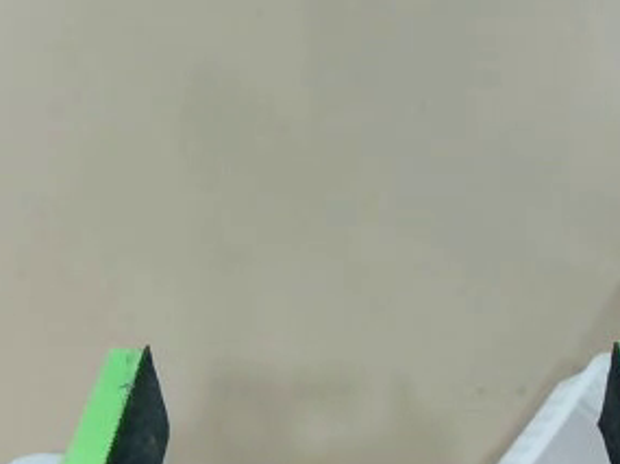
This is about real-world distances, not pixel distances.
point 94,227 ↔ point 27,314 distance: 7.0 centimeters
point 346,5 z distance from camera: 53.2 centimeters
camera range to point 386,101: 51.7 centimeters
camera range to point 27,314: 47.4 centimeters
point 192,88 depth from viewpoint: 51.3 centimeters
